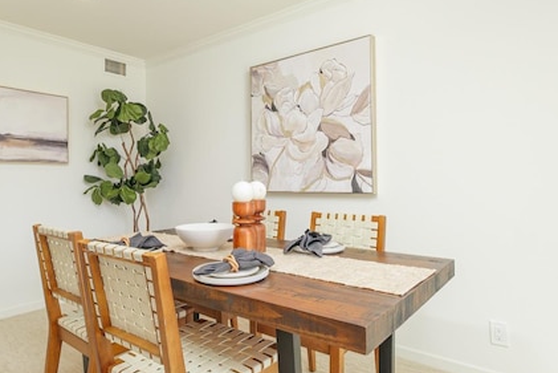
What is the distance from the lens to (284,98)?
9.69ft

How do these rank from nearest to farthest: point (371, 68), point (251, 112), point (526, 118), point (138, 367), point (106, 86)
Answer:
point (138, 367), point (526, 118), point (371, 68), point (251, 112), point (106, 86)

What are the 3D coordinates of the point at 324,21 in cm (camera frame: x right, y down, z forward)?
(31, -118, 280)

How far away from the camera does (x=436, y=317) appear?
2.43 meters

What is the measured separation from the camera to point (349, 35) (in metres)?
2.68

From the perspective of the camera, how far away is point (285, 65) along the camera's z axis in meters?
2.94

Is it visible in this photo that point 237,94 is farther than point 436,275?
Yes

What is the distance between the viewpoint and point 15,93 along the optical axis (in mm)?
3061

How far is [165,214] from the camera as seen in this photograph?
3977 millimetres

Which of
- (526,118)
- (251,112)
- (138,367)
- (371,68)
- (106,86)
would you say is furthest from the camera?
(106,86)

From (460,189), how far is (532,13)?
0.96 meters

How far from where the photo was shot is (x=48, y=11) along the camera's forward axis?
280cm

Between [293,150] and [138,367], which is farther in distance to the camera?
[293,150]

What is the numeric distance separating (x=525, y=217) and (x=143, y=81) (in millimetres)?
3634

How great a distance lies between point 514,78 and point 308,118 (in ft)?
4.09

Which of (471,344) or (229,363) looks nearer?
(229,363)

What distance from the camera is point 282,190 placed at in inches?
119

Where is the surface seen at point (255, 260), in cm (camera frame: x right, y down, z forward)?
(-9, 26, 140)

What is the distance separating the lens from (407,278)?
138cm

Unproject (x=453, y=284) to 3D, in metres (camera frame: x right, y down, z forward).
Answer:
(1.00, 0.57, 2.35)

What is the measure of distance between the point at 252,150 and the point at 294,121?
476 mm

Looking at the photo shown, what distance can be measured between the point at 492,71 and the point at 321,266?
59.3 inches

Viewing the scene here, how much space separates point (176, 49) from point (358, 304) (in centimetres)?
334
